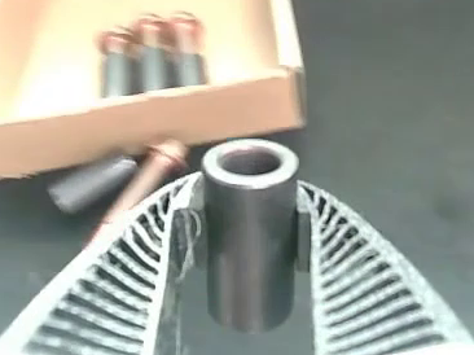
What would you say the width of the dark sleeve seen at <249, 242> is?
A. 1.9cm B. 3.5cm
A. 1.9cm
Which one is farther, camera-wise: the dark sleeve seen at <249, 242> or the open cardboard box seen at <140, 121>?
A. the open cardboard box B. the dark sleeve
A. the open cardboard box
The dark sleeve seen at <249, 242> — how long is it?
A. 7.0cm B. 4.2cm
B. 4.2cm
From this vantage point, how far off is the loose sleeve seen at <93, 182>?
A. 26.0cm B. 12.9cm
A. 26.0cm
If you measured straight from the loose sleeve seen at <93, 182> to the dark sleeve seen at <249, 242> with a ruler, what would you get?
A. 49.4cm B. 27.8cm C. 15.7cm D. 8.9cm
C. 15.7cm
